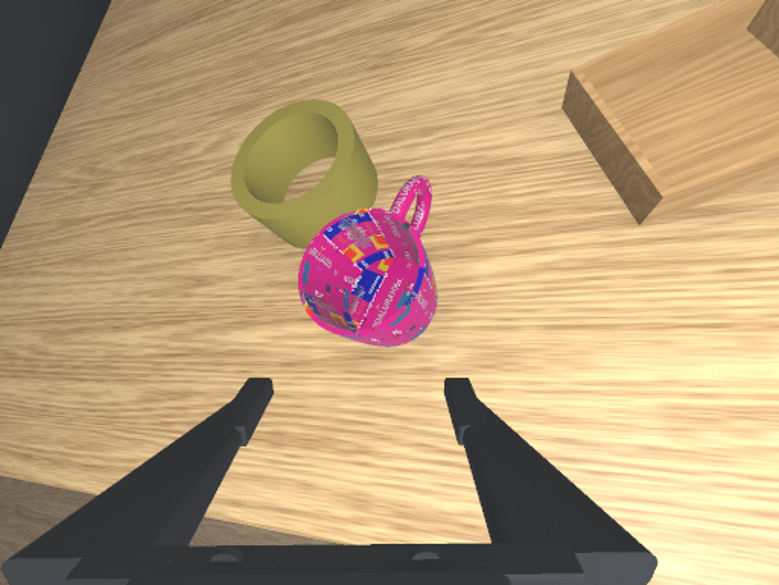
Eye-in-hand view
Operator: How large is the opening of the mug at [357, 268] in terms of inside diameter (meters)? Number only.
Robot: 0.066
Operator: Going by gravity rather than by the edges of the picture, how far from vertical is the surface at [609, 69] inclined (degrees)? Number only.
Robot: 0
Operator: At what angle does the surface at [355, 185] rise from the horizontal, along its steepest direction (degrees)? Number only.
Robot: 90
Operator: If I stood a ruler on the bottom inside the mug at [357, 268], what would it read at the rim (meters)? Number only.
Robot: 0.056
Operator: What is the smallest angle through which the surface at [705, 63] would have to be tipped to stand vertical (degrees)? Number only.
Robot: 90
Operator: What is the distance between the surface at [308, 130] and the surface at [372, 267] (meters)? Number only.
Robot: 0.122
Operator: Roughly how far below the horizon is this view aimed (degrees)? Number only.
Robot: 65
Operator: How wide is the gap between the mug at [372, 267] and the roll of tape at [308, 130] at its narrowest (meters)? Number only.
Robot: 0.028
